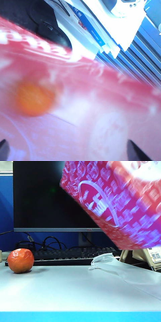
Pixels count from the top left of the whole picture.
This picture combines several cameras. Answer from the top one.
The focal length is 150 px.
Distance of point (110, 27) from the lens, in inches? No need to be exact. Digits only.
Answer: 18
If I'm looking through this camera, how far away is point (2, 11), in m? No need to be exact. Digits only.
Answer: 0.40
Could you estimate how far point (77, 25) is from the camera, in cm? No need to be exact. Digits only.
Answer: 52
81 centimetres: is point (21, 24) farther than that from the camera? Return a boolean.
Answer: false
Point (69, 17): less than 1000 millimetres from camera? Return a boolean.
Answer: true
